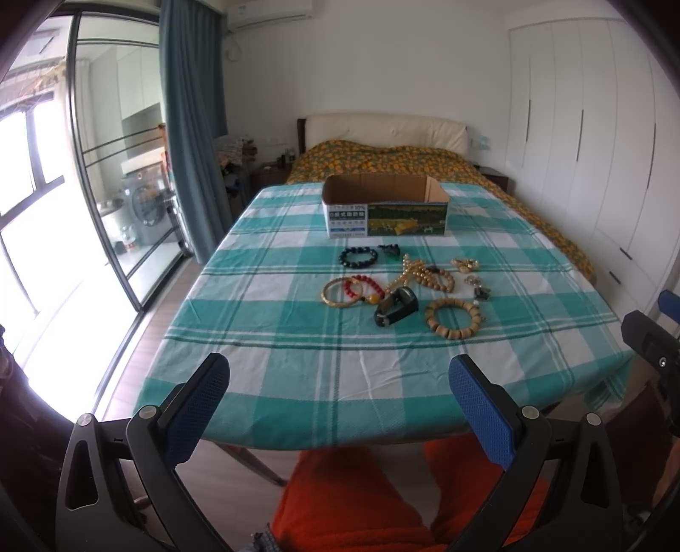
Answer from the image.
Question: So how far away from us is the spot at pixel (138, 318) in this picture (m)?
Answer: About 1.416 metres

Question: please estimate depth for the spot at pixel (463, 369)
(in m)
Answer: About 0.094 metres

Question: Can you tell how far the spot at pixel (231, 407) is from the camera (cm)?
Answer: About 26.7 centimetres

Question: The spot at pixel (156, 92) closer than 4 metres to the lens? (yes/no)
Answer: Yes

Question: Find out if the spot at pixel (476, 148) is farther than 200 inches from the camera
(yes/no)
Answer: No

